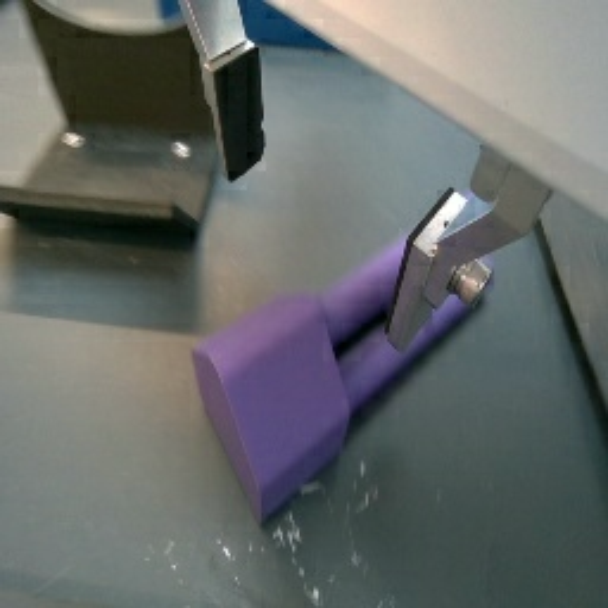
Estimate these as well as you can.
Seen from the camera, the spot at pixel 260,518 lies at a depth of 13.7 centimeters.
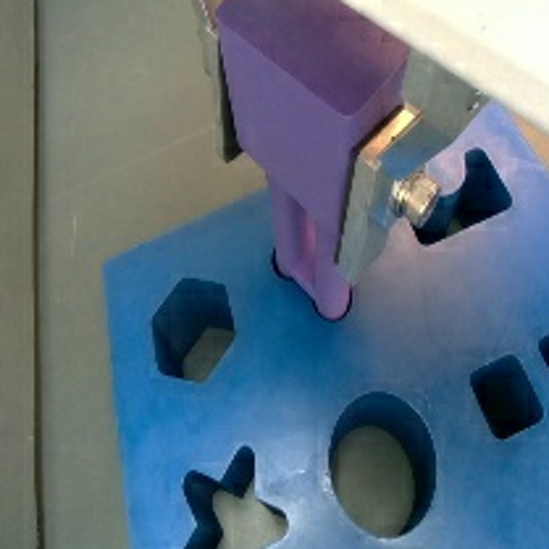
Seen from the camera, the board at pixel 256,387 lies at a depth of 18.6 centimeters.
